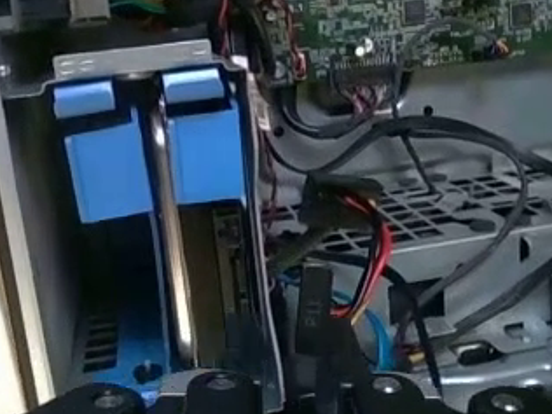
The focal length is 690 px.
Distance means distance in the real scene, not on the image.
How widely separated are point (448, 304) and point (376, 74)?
119 mm

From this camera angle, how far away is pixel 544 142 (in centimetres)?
39.2

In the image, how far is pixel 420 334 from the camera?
11.26 inches

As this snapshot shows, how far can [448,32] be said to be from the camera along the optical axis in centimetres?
35.1

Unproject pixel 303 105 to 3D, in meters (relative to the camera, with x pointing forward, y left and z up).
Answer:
(0.352, -0.014, 0.052)

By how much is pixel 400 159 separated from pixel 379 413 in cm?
28.0

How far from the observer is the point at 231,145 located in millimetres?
203

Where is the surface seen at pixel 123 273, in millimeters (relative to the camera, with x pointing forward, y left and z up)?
(338, 75, -32)

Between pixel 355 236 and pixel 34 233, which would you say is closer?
pixel 34 233

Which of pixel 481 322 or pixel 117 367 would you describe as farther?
pixel 481 322

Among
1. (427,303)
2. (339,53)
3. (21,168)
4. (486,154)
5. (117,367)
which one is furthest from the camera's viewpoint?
(486,154)

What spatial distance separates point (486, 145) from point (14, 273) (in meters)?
0.260

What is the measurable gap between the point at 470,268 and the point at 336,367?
17.7 cm

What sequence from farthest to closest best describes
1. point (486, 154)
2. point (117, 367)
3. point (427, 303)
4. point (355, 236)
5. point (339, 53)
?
point (486, 154)
point (339, 53)
point (355, 236)
point (427, 303)
point (117, 367)

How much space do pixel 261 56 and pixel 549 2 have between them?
0.177 m

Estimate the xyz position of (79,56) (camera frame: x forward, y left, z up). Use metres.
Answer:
(0.187, 0.055, 0.042)

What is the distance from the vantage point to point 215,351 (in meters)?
0.226

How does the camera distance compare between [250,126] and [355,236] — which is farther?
[355,236]

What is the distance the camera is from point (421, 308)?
0.948 ft

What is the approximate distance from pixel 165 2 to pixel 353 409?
19.7cm

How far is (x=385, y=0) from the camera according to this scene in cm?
33.9

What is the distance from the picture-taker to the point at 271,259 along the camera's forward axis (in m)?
0.236

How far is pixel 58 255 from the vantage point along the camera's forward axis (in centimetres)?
25.4
